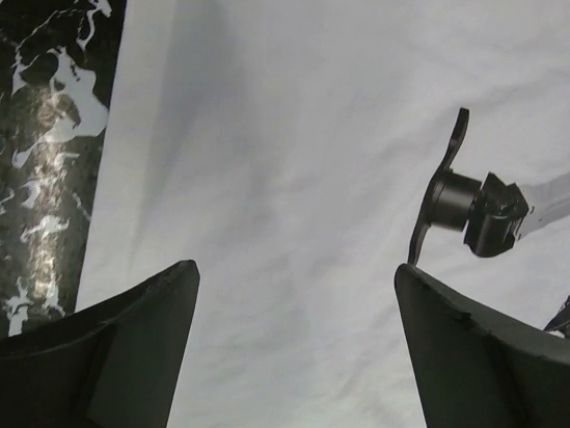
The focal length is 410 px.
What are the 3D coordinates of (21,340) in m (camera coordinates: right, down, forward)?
(-0.051, 0.024, 0.078)

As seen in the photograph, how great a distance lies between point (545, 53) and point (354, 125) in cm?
14.5

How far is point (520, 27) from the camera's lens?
0.249 meters

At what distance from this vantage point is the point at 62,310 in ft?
0.724

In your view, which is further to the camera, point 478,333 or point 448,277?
point 448,277

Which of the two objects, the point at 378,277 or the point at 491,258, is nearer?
the point at 378,277

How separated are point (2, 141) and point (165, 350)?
0.138 meters

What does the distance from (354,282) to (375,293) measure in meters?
0.021

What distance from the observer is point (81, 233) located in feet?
0.691

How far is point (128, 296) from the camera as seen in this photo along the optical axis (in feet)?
0.354

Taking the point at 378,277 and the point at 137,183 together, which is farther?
the point at 378,277

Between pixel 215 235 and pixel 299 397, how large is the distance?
0.477 feet

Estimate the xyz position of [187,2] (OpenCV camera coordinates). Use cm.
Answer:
(-4.5, -9.8, 19.1)

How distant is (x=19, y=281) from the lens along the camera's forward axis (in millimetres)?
210

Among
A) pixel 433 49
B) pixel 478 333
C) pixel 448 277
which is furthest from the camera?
pixel 448 277

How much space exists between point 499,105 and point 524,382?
0.245 meters

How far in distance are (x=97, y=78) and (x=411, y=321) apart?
6.81 inches

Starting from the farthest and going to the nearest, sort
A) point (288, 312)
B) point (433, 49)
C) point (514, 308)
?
point (514, 308) > point (288, 312) > point (433, 49)

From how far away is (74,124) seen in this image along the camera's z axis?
19.4cm

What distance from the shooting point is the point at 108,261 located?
21.9cm

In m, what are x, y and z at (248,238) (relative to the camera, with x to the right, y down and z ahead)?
(-0.021, 0.014, 0.237)

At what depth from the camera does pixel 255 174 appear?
0.744 ft

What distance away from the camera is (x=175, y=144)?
0.209 metres
